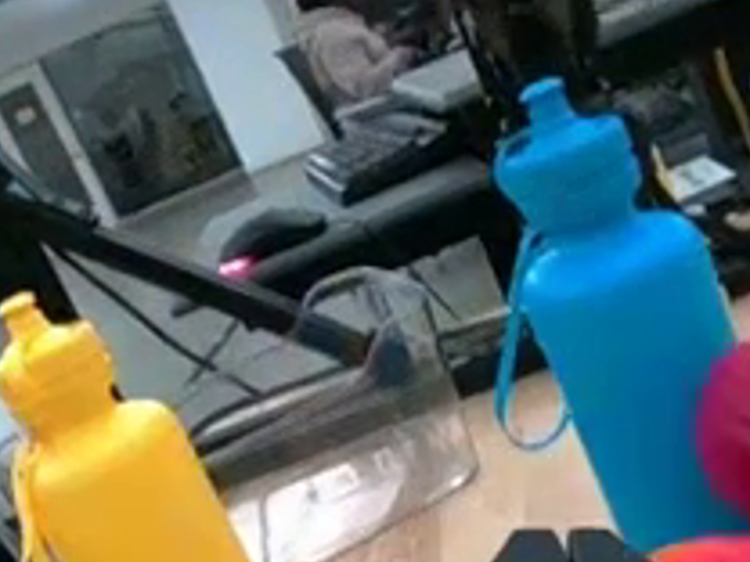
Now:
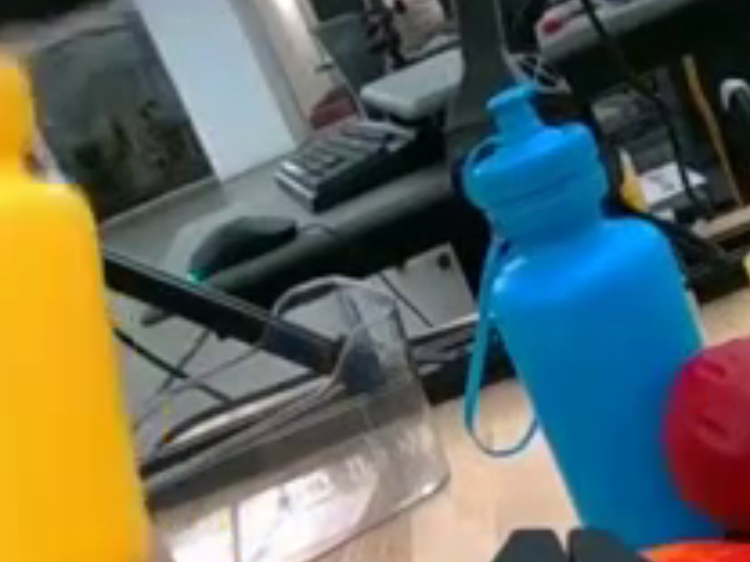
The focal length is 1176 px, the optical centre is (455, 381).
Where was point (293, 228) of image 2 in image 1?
[323, 221]
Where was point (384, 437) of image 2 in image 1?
[412, 430]
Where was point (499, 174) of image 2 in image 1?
[531, 167]
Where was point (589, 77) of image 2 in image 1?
[621, 70]
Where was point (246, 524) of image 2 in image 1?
[274, 516]
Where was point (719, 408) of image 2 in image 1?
out of view
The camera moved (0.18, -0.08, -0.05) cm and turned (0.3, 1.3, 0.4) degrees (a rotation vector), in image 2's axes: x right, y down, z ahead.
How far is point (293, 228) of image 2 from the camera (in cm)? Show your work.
Same point in image 1: (323, 221)
Lens distortion: small
Corrected for the turn = (323, 221) rotated by (-0.3, -1.3, -0.4) degrees = (295, 228)
Shift in x = 295 - 293 = 2 px, too small to triangulate
Depth by eye ≈ 120.1 cm
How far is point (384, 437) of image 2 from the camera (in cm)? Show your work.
Same point in image 1: (412, 430)
Lens distortion: small
Corrected for the turn = (412, 430) rotated by (-0.3, -1.3, -0.4) degrees = (386, 437)
Shift in x = 386 - 384 = 2 px, too small to triangulate
Depth by eye ≈ 65.2 cm
